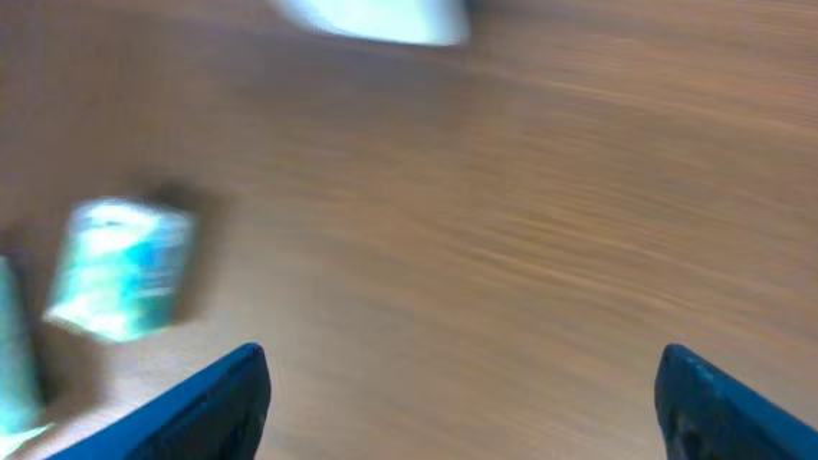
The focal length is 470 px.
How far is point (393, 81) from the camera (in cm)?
26.6
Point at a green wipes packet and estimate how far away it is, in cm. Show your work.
Pixel: (130, 236)
Opposite edges: (103, 337), (138, 203)
Apparent size = √((138 - 103)² + (337 - 203)²) = 138 px
Physical size ≈ 7.8 cm
Distance from the camera = focal length × physical size / apparent size = 470 × 7.8 / 138 = 26.6 cm
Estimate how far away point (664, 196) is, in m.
0.23
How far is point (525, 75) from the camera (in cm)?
24.9
